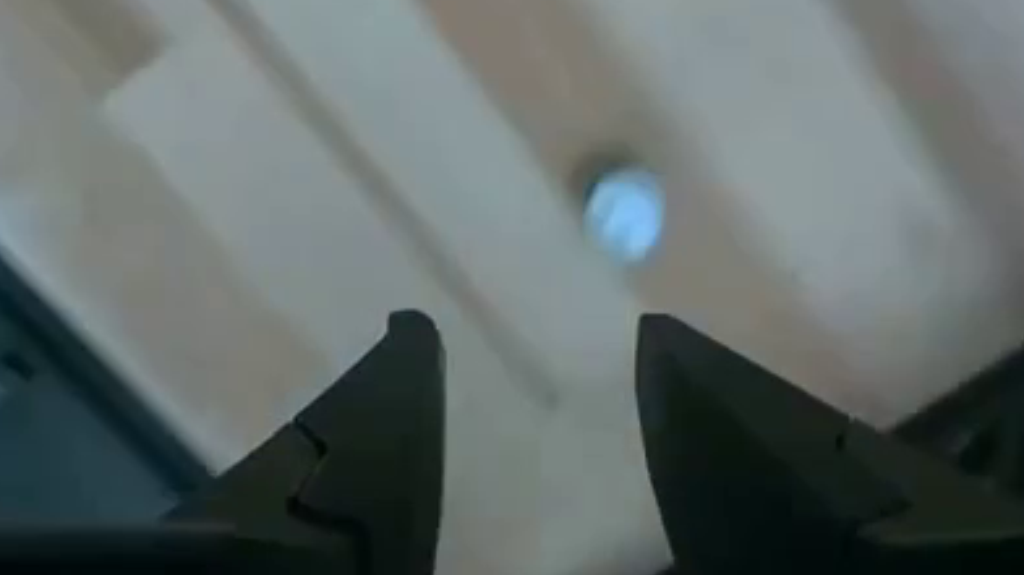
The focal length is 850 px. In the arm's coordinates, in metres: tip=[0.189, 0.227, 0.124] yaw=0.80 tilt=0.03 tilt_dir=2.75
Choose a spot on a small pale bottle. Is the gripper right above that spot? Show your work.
Small pale bottle: pixel (628, 213)
Spot straight below the gripper: (505, 104)
Offset right in the picture: about 0.031 m
Offset up in the picture: about -0.020 m
Picture right, in the arm's axes = (cos(yaw), sin(yaw)) = (cos(0.80), sin(0.80)) = (0.697, 0.717)
Picture up, in the arm's axes = (-sin(yaw), cos(yaw)) = (-0.717, 0.697)
Move = offset right * picture right + offset up * picture up = 0.031 * (0.697, 0.717) + (-0.020) * (-0.717, 0.697) = (0.036, 0.008) m
Target = tip + move = (0.189, 0.227) + (0.036, 0.008) = (0.225, 0.235) m
Length of the move = sqrt(0.036^2 + 0.008^2) = 0.037 m
Lined up (within 0.02 m)? 0.037 >= 0.02, so no
